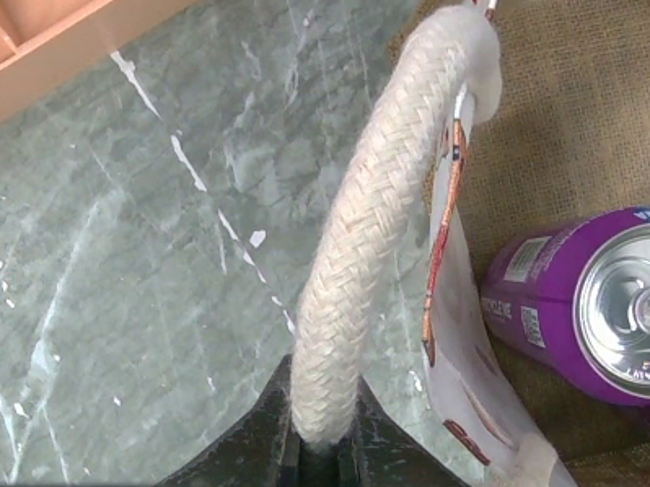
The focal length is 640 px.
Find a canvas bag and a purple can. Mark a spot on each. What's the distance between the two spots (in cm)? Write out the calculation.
Canvas bag: pixel (585, 137), depth ~ 29.9 cm
Purple can: pixel (626, 297), depth ~ 19.2 cm
Offset in the image plane ~ 8.1 cm
Depth offset = 29.9 - 19.2 = 10.7 cm
Distance = sqrt(offset in the image plane**2 + depth offset**2) = sqrt(8.1**2 + 10.7**2) = 13.4 cm
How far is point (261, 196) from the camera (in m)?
0.31
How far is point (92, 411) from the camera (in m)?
0.31
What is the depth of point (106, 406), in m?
0.31
